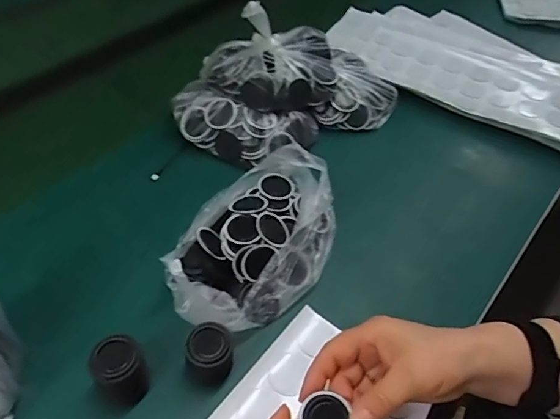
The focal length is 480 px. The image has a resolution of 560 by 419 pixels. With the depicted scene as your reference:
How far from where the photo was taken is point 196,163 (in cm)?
60.4

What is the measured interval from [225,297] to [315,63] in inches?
12.44

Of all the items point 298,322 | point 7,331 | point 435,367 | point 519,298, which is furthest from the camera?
point 519,298

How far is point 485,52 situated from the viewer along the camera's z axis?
74.9cm

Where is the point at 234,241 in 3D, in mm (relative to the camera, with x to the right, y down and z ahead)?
(-44, 31, 461)

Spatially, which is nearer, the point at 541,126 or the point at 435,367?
the point at 435,367

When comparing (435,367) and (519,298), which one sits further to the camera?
(519,298)

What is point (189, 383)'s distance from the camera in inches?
16.76

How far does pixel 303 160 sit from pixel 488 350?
245 millimetres

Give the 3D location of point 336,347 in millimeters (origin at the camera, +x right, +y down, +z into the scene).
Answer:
(42, 103, 360)

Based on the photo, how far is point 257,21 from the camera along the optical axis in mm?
537

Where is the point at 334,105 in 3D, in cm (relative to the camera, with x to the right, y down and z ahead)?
(7.0, -13.4, 61.4)

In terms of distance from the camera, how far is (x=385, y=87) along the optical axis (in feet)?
2.12

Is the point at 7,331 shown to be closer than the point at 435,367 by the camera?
No

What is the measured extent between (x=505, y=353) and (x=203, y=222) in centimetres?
30.1

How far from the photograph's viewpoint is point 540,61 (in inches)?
28.84

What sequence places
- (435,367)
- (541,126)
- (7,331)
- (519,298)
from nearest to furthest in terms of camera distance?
1. (435,367)
2. (7,331)
3. (541,126)
4. (519,298)

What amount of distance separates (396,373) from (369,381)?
0.04 metres

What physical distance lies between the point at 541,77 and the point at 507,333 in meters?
0.50

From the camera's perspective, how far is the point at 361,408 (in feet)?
1.11

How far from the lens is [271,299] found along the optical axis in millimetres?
450

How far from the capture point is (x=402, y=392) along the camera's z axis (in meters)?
0.33

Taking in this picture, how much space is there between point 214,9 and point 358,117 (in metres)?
0.34
